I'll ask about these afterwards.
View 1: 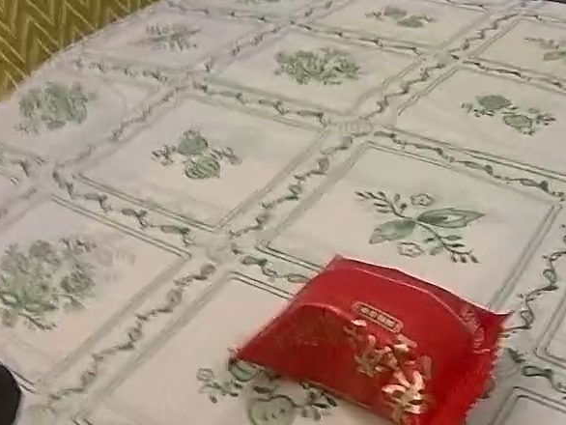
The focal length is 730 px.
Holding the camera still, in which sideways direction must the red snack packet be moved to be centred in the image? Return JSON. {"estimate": "left"}
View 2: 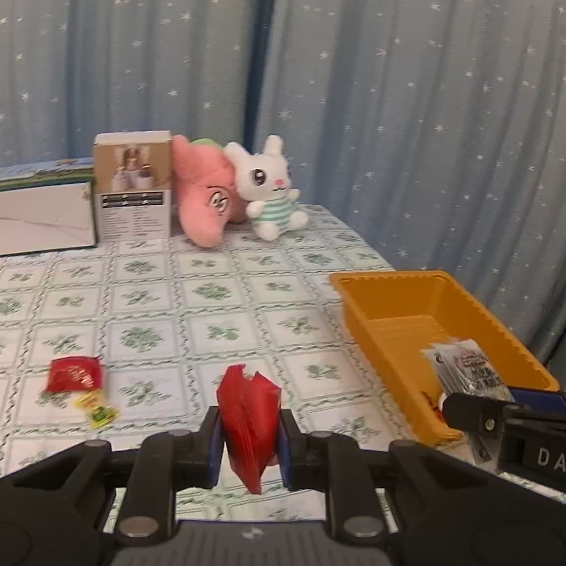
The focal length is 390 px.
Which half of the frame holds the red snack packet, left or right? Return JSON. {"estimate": "left"}
